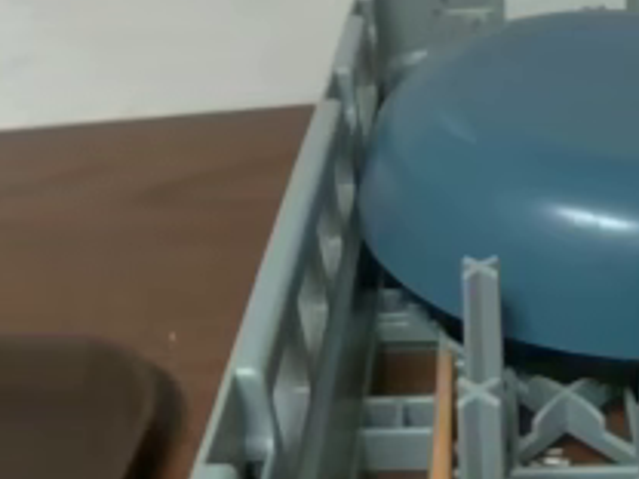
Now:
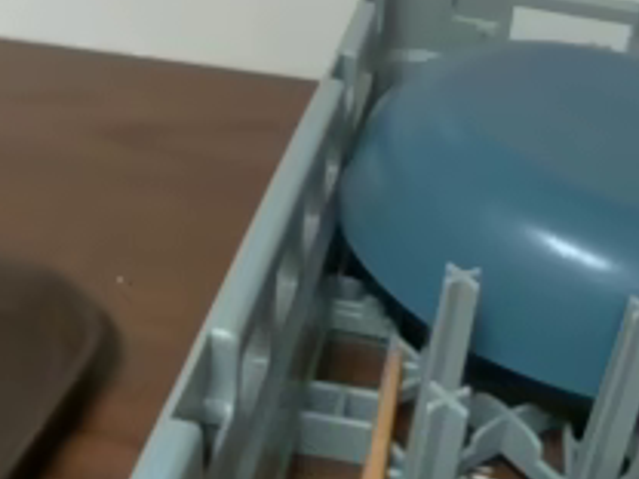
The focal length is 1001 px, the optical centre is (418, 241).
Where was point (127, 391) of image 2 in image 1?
[190, 443]
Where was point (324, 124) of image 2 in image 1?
[326, 146]
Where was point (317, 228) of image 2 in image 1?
[340, 249]
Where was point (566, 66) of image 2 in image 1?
[558, 35]
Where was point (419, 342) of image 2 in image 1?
[461, 339]
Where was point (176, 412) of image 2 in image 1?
[209, 458]
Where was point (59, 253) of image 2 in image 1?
[109, 323]
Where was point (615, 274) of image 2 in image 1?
out of view
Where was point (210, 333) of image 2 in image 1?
[234, 373]
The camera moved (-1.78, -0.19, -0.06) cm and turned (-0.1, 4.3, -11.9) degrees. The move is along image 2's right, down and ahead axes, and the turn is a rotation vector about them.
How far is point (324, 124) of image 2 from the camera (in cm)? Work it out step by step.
In image 1: (326, 146)
Lens distortion: small
Corrected for the turn = (326, 146) rotated by (0.1, -4.3, 11.9) degrees = (272, 118)
Disparity in x = 272 − 324 = -52 px
Pixels from centre = 272 − 418 = -146 px
Depth = (focal length × move right − pixels from centre × move ahead) / disparity = (1001 × (-1.78) − (-146) × (-0.06)) / (-52) = (-1781.78 − 8.76) / (-52) = -1790.54 / (-52) = 34.4 cm
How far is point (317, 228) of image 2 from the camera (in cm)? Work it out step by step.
In image 1: (340, 249)
Lens distortion: small
Corrected for the turn = (340, 249) rotated by (0.1, -4.3, 11.9) degrees = (265, 223)
Disparity in x = 265 − 317 = -52 px
Pixels from centre = 265 − 418 = -153 px
Depth = (focal length × move right − pixels from centre × move ahead) / disparity = (1001 × (-1.78) − (-153) × (-0.06)) / (-52) = (-1781.78 − 9.18) / (-52) = -1790.96 / (-52) = 34.4 cm
